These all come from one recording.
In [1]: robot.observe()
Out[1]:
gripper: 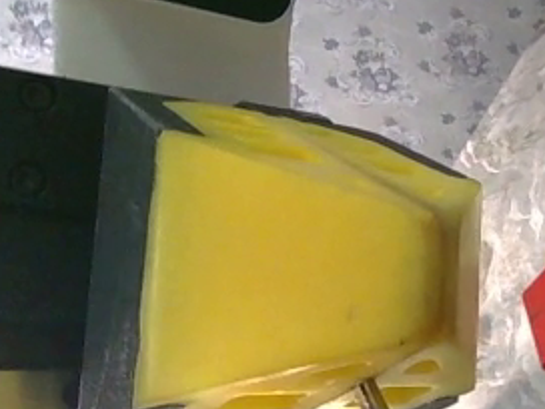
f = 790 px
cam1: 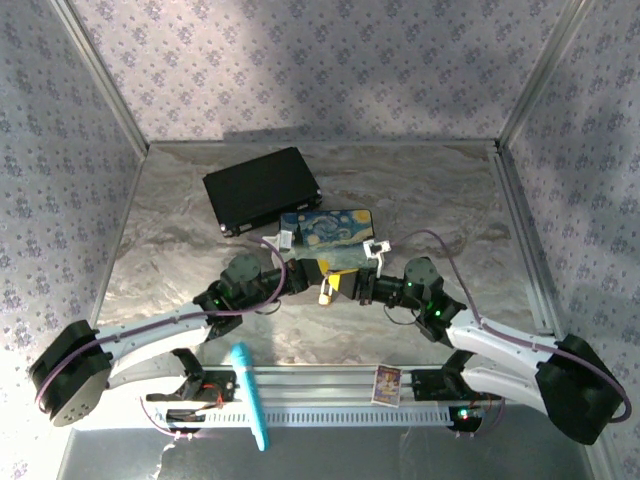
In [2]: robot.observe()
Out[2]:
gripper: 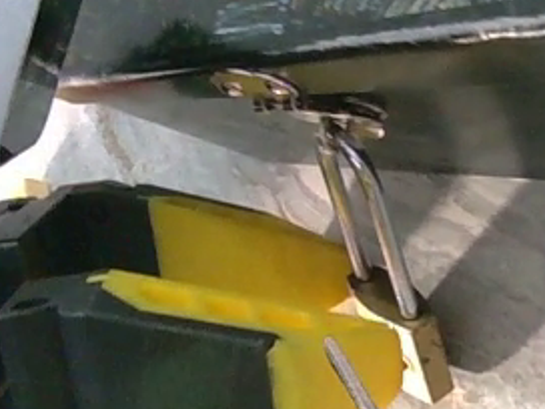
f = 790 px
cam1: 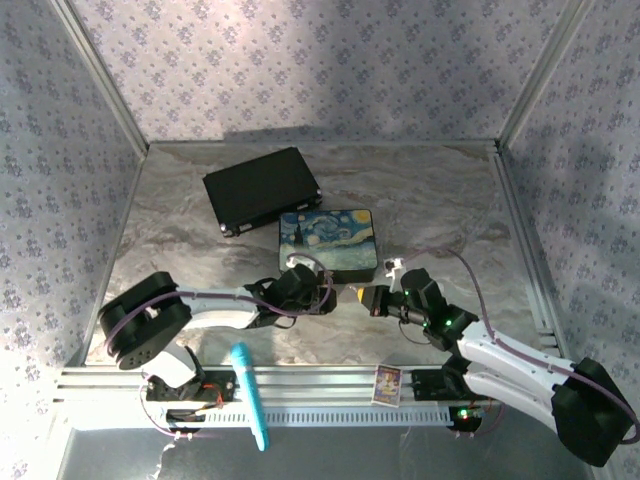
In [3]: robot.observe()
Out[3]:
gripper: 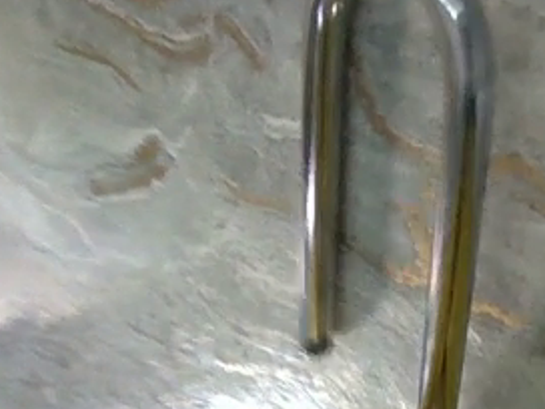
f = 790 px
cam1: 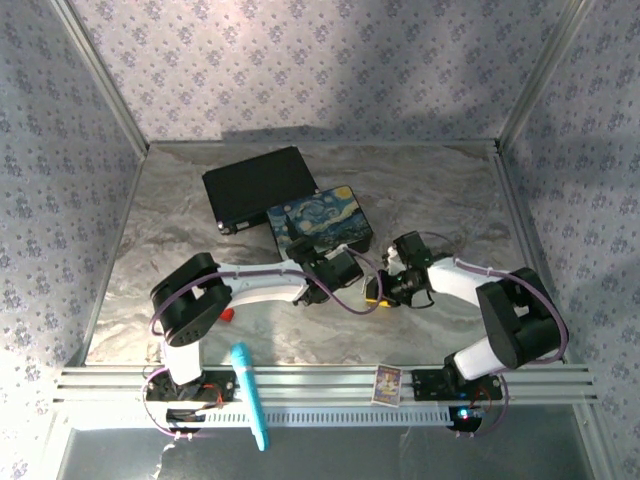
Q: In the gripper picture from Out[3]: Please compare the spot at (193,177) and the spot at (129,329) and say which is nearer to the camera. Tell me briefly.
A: The spot at (193,177) is the nearer one.
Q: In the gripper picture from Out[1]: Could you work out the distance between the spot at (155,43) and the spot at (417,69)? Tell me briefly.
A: About 22.1 in, straight-line.
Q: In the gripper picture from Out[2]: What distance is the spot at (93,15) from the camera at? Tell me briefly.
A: It's 8.6 in away.
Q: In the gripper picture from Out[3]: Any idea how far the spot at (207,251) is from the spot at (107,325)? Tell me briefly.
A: Just about 1.6 in.
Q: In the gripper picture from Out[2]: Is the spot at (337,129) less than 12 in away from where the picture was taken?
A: Yes.
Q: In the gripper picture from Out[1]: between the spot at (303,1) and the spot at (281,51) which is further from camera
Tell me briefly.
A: My answer is the spot at (303,1).
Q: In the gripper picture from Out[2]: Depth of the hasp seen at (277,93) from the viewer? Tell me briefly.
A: About 6.0 in from the camera.
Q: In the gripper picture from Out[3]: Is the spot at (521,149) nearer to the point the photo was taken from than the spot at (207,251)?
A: Yes.
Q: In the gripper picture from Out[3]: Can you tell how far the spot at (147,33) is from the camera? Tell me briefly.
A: 4.1 in from the camera.
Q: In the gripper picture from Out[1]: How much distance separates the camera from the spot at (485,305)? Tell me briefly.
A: Roughly 20.0 in from the viewpoint.
